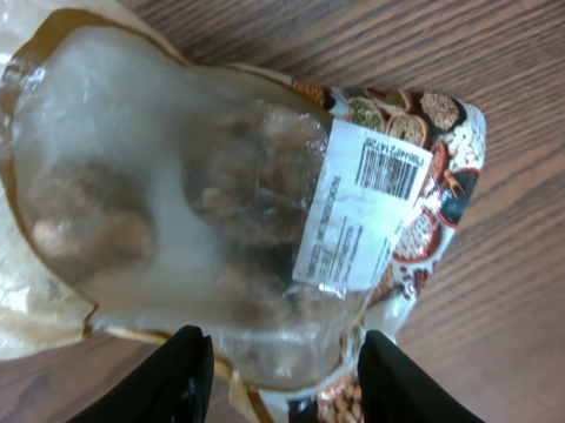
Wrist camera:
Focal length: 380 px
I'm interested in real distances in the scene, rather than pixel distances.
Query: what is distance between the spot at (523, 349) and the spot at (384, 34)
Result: ~17.7 centimeters
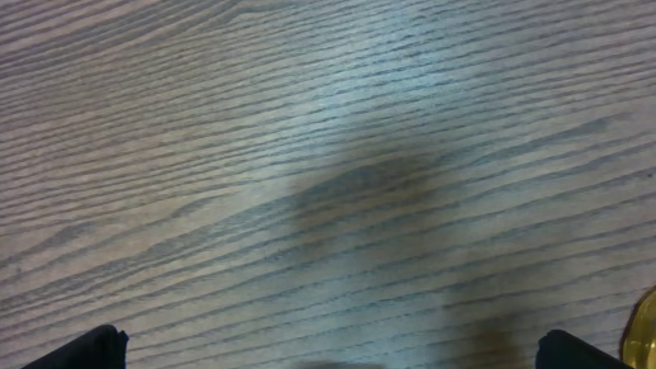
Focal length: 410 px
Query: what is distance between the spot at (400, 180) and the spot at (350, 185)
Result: ~2.4 centimeters
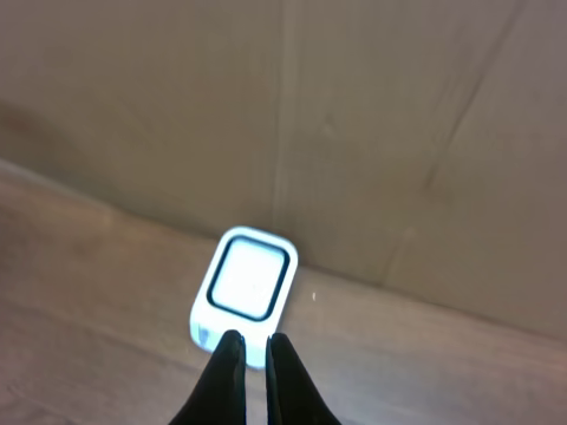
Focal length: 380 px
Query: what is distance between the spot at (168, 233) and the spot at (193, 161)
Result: ~15.9 centimeters
